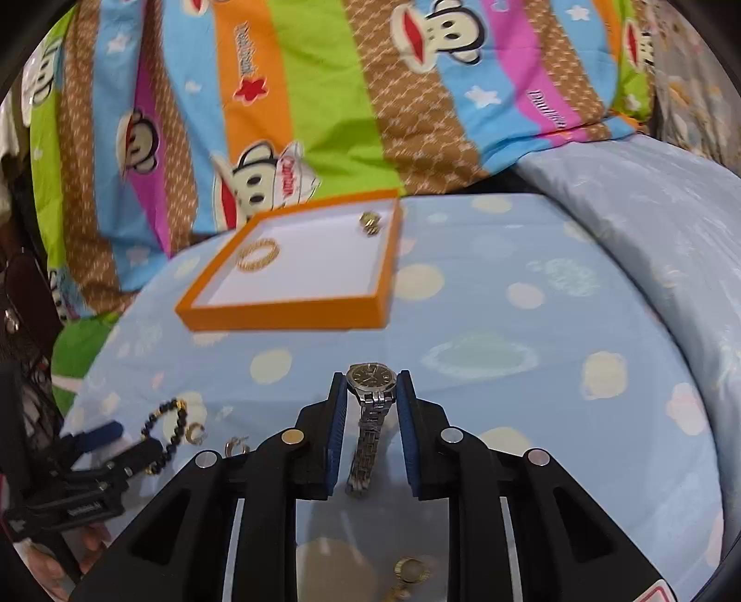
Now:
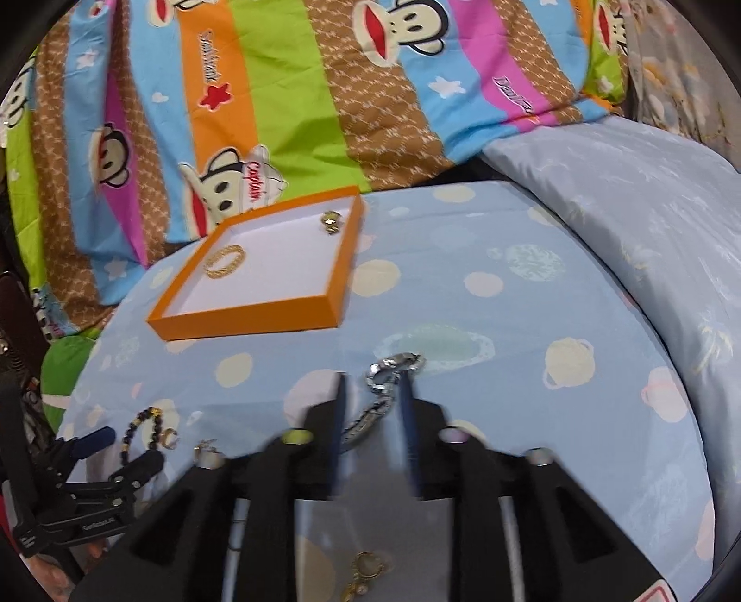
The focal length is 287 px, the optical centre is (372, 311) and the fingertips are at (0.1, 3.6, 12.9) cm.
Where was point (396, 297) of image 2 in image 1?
[440, 303]
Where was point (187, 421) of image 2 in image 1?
[216, 416]
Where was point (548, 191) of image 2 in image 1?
[583, 208]
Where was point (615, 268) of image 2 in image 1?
[645, 286]
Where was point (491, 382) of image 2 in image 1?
[532, 391]
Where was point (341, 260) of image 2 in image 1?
[386, 262]
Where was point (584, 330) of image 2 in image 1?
[617, 345]
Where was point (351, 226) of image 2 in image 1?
[393, 229]
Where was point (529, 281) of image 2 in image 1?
[568, 295]
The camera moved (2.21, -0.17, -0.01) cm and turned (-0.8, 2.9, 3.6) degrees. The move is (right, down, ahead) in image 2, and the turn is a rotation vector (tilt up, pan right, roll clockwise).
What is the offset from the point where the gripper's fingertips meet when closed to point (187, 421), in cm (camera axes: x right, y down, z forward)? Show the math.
In image 1: (216, 416)
Lens distortion: too large to triangulate
Depth ≈ 17.5 cm
Right of the camera ≈ -14.2 cm
Down from the camera ≈ 8.4 cm
From the fingertips = (right, down, depth) - fingertips = (-14.2, 8.4, 17.5) - (0.1, 3.6, 12.9) = (-14.3, 4.8, 4.6) cm
Between the fingers? no
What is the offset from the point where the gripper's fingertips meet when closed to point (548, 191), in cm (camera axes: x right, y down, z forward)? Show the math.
In image 1: (583, 208)
Lens distortion: too large to triangulate
Depth ≈ 24.1 cm
Right of the camera ≈ 18.5 cm
Down from the camera ≈ -12.6 cm
From the fingertips = (right, down, depth) - fingertips = (18.5, -12.6, 24.1) - (0.1, 3.6, 12.9) = (18.4, -16.2, 11.2) cm
Between the fingers? no
